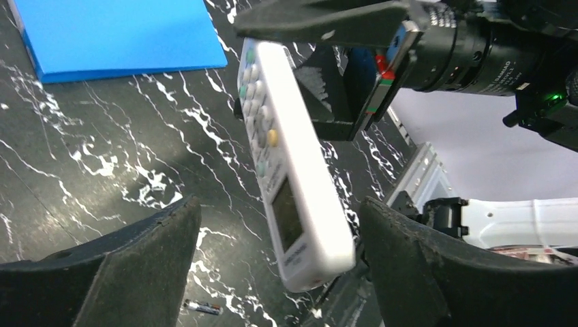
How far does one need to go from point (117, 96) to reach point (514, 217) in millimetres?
528

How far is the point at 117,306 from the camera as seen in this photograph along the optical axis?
76 millimetres

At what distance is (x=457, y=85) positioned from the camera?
203mm

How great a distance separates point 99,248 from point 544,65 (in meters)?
0.271

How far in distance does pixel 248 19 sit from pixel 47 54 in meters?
0.271

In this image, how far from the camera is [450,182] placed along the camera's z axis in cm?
75.5

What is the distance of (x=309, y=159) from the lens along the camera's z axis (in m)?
0.112

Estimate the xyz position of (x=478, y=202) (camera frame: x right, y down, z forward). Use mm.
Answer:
(290, 54, 435)

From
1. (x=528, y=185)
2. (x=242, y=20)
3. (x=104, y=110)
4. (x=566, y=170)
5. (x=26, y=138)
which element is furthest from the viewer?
(x=528, y=185)

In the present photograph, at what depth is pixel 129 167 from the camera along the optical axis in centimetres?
32.7

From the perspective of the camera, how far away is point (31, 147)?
28.1 cm

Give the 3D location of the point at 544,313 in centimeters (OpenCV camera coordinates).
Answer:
(4.3, 2.4, 4.8)

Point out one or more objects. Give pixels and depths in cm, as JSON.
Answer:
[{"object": "remote control", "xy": [290, 177], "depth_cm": 11.2}, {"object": "dark battery", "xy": [202, 307], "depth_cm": 33.3}]

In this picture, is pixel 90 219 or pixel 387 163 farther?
pixel 387 163

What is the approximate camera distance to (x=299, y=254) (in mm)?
107

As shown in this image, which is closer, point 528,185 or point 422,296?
point 422,296

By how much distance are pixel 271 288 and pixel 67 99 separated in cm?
32.8

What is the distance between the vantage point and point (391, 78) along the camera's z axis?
16.6 centimetres
